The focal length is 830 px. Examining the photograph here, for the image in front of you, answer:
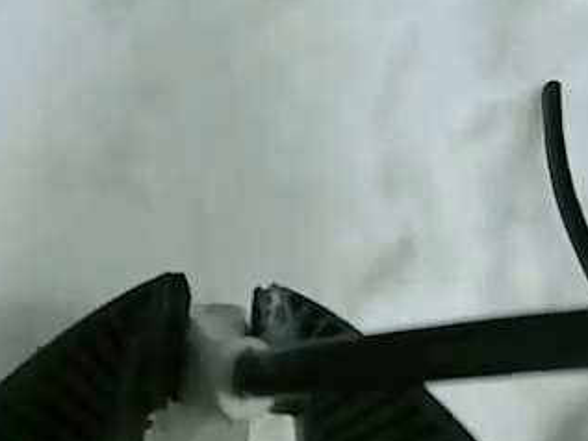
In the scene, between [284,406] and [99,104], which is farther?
[99,104]

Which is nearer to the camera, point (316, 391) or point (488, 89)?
point (316, 391)

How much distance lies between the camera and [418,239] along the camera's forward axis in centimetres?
17.7

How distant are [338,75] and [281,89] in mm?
13

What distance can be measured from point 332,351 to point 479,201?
83mm

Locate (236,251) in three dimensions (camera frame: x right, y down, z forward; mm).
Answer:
(-12, 7, 179)

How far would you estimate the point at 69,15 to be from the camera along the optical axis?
0.641ft

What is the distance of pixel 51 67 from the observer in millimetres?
192

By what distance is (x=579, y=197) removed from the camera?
17.7 cm

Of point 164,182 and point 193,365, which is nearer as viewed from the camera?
point 193,365

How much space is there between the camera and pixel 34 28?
195 mm

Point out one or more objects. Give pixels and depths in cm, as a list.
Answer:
- plug (204,393): 12.2 cm

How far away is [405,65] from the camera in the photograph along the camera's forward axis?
0.187 metres

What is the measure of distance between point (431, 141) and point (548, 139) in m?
0.024

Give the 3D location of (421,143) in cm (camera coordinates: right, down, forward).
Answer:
(2.8, -1.7, 18.2)

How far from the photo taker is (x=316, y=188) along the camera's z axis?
18.1cm

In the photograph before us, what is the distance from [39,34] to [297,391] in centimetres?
12.4

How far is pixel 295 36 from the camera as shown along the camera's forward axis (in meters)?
0.190
